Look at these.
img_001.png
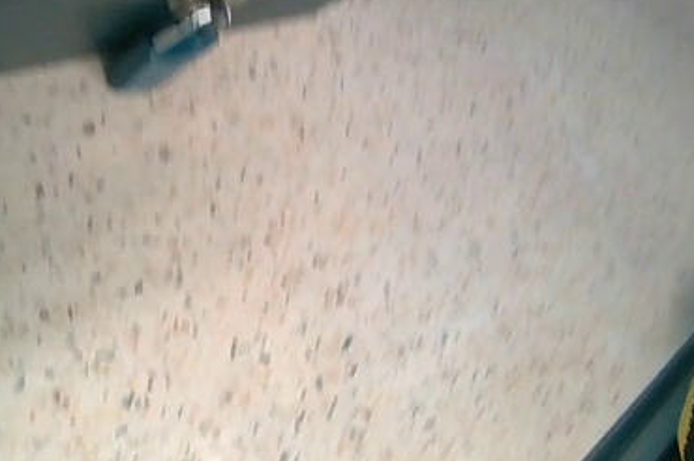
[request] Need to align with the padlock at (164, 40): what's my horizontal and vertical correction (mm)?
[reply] 41 millimeters to the left, then 8 millimeters up
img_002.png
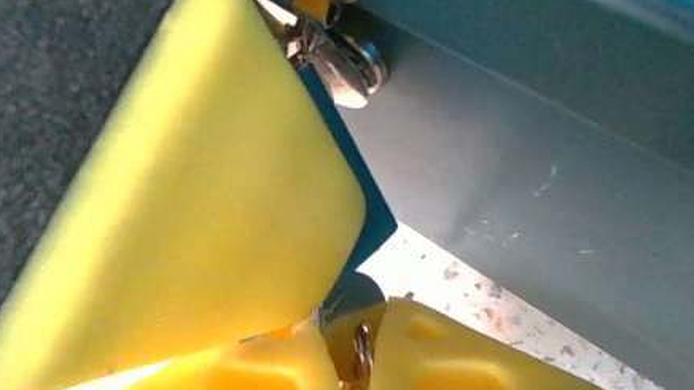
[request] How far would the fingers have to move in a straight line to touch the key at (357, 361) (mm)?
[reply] 19 millimeters
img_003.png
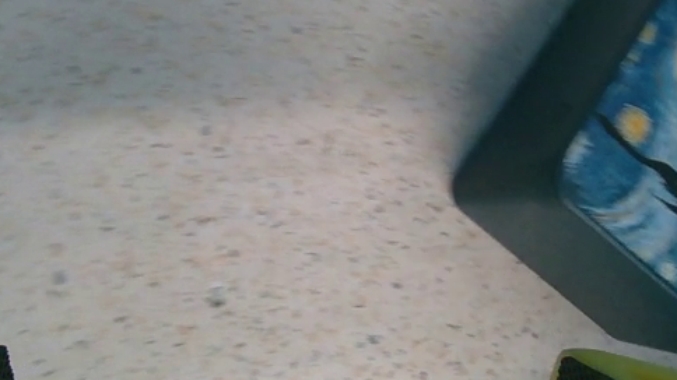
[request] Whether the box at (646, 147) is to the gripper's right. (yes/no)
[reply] yes
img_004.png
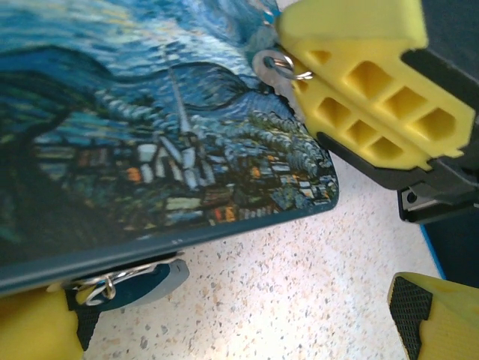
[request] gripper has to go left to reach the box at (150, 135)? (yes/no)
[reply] yes
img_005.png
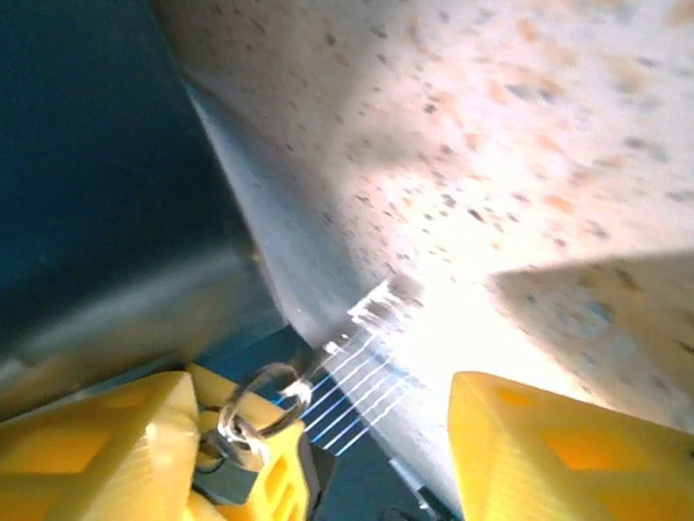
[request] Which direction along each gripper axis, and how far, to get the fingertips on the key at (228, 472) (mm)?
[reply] 17 millimeters to the left, then 17 millimeters down, then 2 millimeters back
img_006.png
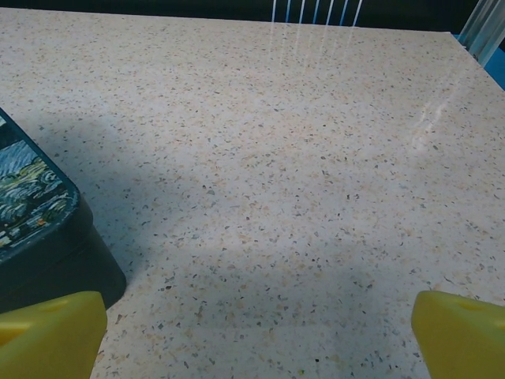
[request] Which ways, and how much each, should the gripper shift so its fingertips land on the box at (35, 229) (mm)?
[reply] 73 millimeters to the left, then 17 millimeters up, then 17 millimeters forward
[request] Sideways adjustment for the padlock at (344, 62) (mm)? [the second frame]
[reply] 2 millimeters to the left
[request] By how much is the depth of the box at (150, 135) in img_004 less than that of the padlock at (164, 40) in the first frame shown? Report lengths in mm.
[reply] 134 millimeters
